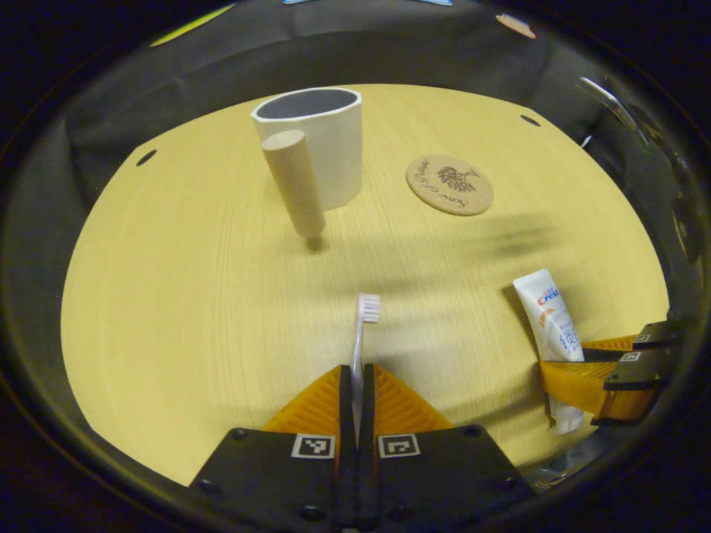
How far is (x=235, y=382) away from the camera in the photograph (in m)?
0.151

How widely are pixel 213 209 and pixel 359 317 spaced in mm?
216

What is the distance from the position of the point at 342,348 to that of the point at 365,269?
0.073 metres

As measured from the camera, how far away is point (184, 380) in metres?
0.149

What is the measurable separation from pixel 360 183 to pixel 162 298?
248 mm

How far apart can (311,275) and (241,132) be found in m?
0.346

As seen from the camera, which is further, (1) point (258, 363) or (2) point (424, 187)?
(2) point (424, 187)

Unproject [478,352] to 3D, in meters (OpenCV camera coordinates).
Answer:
(0.097, 0.077, 0.157)

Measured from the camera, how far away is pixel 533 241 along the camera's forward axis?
201 mm

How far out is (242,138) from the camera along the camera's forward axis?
1.013 feet

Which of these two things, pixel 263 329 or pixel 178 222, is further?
pixel 178 222

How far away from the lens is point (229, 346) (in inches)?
6.52

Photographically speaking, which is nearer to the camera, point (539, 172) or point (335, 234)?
point (335, 234)

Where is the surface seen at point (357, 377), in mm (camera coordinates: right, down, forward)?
(1, 80, 135)

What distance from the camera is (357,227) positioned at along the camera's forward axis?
0.212 meters

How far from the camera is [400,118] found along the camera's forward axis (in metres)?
0.309

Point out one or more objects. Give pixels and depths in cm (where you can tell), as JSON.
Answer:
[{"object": "cup", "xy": [313, 148]}, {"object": "coaster", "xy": [449, 184], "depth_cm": 22.8}]

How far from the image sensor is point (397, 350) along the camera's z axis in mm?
163
